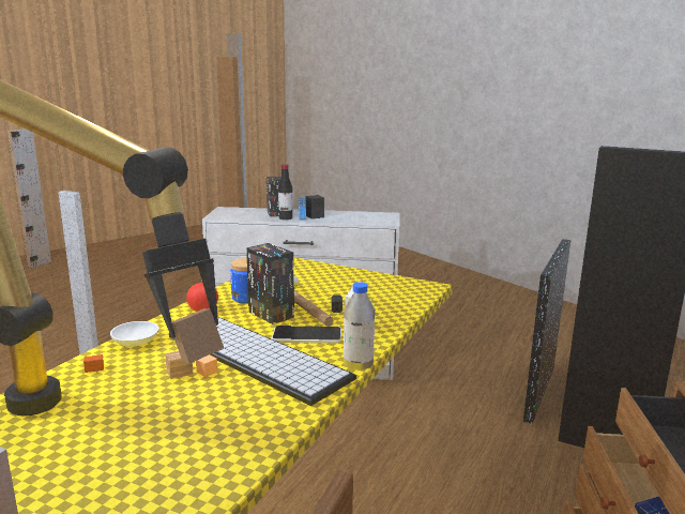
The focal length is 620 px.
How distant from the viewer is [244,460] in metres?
0.967

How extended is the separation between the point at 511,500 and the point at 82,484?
1532 millimetres

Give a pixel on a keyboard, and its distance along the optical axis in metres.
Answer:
(278,364), 1.234 metres

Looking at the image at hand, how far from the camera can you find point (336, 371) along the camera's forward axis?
121.2 cm

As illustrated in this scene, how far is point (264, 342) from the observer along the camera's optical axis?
133.1 cm

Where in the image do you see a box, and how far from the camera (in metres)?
[271,283], 1.425 metres

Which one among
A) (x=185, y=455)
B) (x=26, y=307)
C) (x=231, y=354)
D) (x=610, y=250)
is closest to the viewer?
(x=185, y=455)

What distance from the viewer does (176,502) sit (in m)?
0.875

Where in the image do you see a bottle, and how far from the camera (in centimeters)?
(359, 329), 122.5 centimeters

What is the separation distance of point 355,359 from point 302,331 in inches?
7.90

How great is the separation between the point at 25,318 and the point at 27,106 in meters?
0.349

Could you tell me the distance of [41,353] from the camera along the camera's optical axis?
1085mm

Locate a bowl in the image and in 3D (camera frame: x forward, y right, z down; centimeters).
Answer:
(134, 333), at (138.8, -46.9, 17.2)

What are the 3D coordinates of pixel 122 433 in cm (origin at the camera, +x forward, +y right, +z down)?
(103.3, -36.9, 29.5)

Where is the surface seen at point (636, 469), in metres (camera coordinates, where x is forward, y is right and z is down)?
(1.604, 0.765, 0.553)

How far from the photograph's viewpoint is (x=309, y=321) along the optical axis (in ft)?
4.842

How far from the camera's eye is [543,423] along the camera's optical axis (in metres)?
2.459

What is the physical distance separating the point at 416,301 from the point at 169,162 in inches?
33.39

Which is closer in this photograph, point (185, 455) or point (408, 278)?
point (185, 455)

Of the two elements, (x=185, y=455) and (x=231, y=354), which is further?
(x=231, y=354)

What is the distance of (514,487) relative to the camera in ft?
6.852
